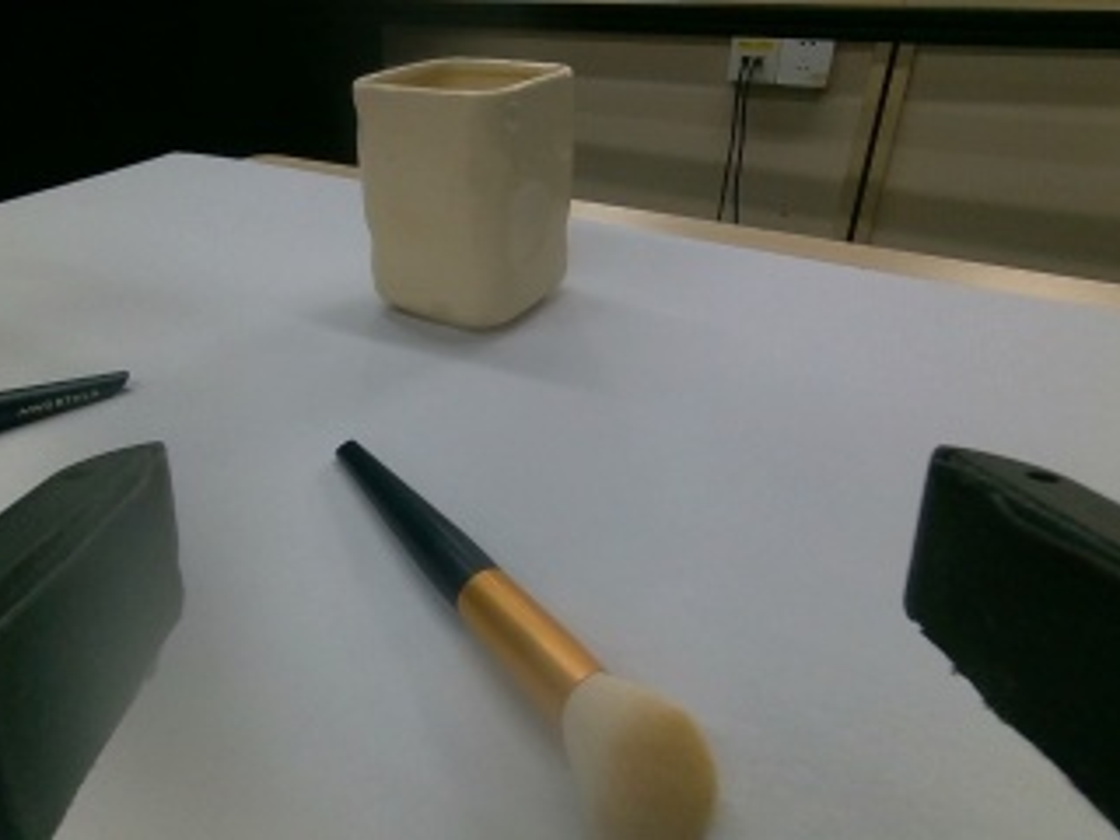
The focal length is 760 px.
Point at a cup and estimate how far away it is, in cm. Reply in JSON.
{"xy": [463, 117], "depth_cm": 30.4}
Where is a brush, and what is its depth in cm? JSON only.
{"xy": [635, 740], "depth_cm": 15.0}
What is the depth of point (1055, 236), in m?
1.250
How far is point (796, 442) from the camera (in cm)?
27.6
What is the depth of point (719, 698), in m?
0.186
